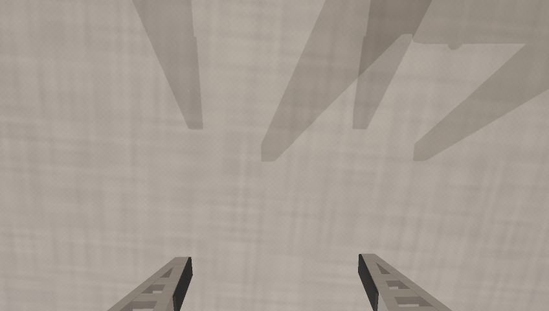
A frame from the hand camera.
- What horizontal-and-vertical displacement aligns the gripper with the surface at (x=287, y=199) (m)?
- Right: 0.006m / up: 0.009m
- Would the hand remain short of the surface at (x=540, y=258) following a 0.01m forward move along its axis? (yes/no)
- Yes
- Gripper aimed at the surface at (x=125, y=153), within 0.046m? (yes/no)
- No
